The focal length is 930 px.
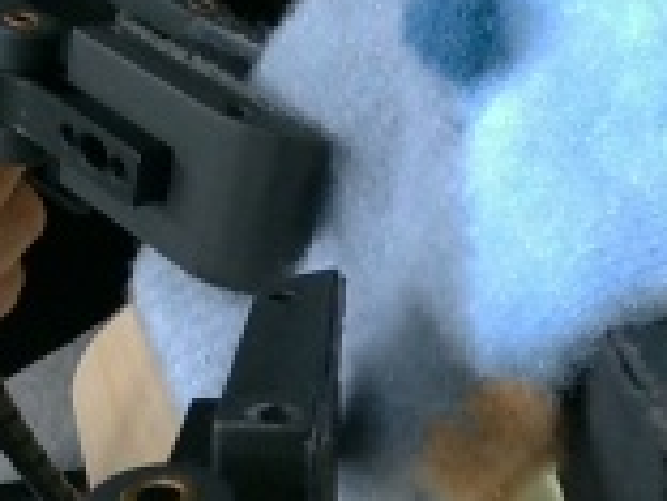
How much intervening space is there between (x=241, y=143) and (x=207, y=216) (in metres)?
0.012

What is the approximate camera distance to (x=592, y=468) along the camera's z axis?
0.278 feet

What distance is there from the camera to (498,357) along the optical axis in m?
0.104

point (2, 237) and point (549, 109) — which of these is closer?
point (549, 109)

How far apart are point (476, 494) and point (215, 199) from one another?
49mm

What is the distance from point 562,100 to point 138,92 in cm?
5.5

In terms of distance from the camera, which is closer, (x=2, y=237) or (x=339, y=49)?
(x=339, y=49)

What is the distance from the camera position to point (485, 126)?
0.111m

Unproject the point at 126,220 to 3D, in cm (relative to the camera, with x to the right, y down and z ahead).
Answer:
(-2.9, -0.4, 13.2)

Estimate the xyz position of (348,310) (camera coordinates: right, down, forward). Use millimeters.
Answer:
(2, 8, 119)

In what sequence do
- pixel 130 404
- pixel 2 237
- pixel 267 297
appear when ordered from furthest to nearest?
pixel 130 404
pixel 2 237
pixel 267 297

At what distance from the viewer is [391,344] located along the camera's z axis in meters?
0.113

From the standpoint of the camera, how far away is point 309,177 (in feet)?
0.397

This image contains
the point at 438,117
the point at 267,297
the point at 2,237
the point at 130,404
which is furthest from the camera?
the point at 130,404

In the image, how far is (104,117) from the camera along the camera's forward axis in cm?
12.7

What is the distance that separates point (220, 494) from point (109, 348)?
1.106 feet

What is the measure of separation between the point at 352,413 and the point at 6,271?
0.430 ft

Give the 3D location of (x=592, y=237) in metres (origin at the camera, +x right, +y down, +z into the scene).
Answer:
(0.028, -0.001, 0.101)

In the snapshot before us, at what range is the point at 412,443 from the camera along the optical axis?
0.360ft

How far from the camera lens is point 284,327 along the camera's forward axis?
85 mm

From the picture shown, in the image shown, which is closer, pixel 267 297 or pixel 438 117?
pixel 267 297

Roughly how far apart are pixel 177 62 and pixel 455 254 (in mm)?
47

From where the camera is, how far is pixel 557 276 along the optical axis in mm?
101
